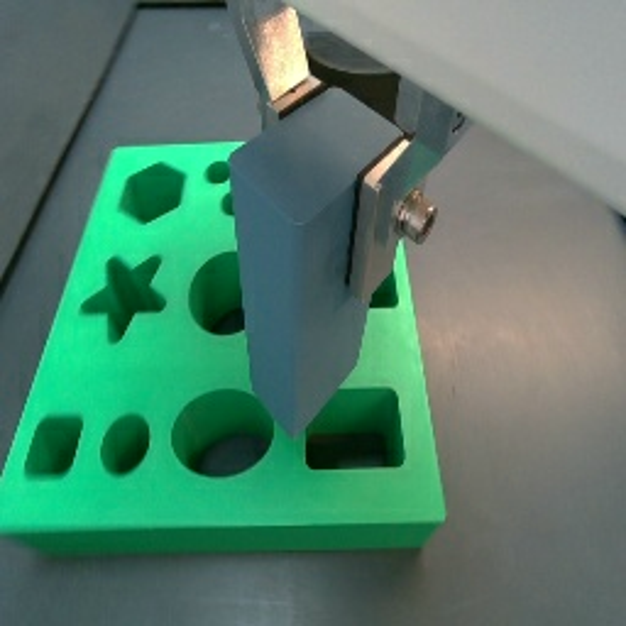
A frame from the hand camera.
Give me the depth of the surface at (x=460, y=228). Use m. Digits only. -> 0.337
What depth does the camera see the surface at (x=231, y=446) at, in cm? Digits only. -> 25.5
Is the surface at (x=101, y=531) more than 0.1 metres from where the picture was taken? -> yes
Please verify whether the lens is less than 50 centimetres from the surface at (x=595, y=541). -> yes
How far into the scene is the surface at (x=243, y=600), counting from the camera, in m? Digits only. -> 0.215
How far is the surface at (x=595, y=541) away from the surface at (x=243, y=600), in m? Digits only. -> 0.208
